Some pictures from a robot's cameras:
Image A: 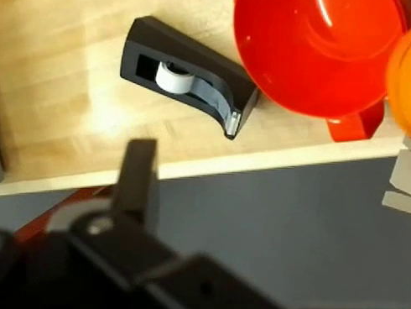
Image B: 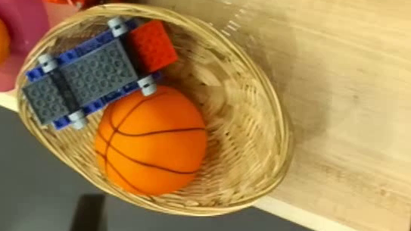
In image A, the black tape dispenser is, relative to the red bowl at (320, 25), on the left.
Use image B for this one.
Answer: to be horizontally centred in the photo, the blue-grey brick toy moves right.
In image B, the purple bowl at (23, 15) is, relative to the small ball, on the left.
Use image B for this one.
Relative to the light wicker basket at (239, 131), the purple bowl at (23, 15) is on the left in the image.
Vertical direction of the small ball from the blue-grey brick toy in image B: down
